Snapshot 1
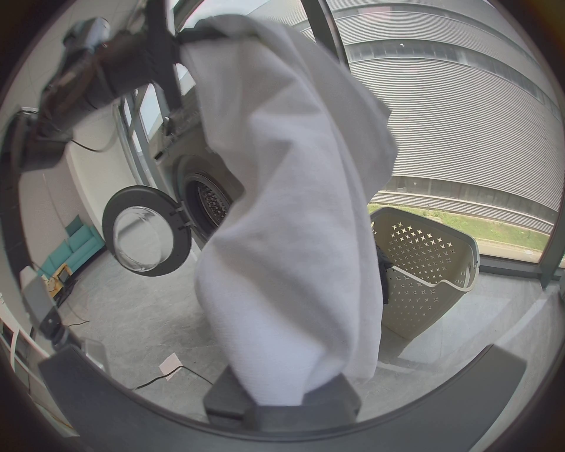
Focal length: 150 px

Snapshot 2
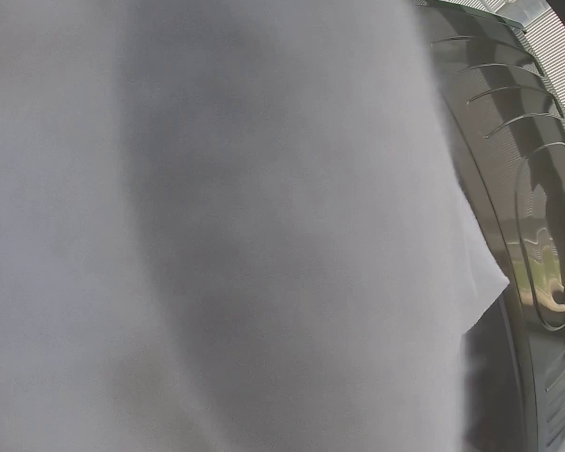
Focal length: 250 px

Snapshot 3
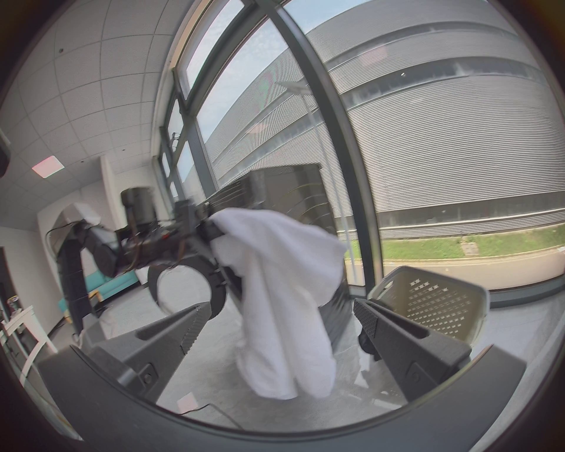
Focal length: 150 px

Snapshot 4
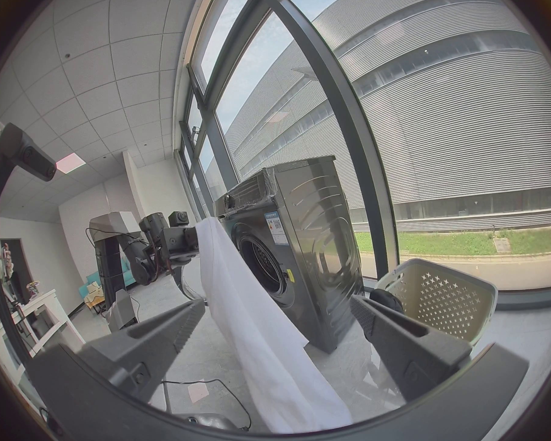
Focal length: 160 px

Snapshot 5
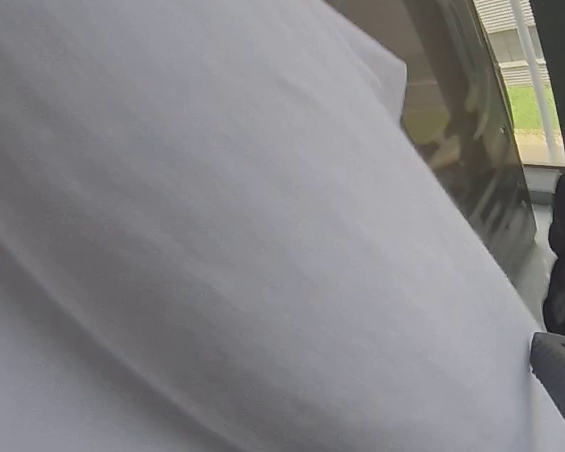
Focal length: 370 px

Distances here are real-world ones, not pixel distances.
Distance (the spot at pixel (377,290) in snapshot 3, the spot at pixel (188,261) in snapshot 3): 84.9 cm.
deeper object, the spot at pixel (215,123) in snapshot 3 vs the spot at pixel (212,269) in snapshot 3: The spot at pixel (215,123) in snapshot 3.
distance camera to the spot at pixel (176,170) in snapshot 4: 400.6 cm.
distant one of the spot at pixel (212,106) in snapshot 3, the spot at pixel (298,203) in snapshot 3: The spot at pixel (212,106) in snapshot 3.
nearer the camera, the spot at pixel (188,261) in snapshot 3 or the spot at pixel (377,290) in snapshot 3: The spot at pixel (377,290) in snapshot 3.
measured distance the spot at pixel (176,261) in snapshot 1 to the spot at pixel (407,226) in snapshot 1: 104.8 cm.
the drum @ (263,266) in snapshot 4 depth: 88.9 cm.
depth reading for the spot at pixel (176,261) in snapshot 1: 67.8 cm.
